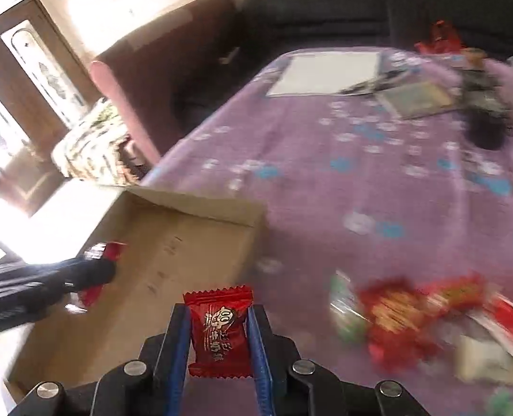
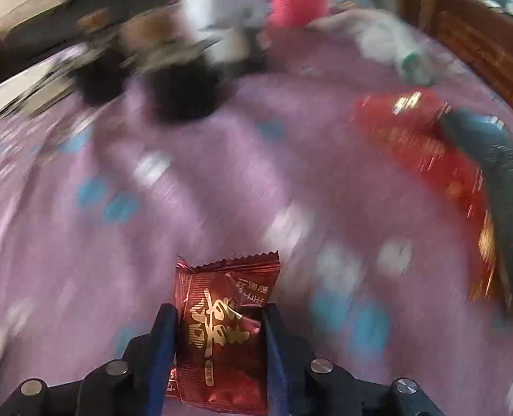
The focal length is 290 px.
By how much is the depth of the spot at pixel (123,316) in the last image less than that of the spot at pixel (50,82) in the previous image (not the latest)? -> 2.215 m.
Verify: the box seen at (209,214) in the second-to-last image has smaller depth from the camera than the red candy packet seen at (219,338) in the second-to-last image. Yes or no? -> No.
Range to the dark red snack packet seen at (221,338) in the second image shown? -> 0.104 m.
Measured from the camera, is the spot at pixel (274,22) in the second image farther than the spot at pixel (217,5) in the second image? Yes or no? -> Yes.
